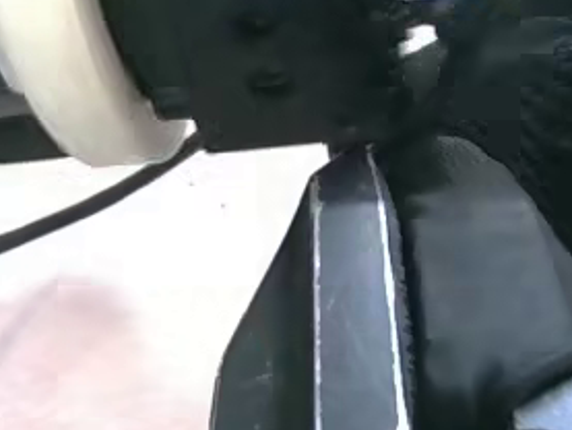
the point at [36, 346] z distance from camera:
245 mm
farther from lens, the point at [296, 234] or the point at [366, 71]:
the point at [366, 71]
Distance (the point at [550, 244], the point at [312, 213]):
20 mm
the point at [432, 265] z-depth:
67 mm
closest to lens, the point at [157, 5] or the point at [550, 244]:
the point at [550, 244]
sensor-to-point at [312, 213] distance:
74 mm
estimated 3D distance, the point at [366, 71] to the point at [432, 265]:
33 mm
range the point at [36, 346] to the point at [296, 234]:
190 mm
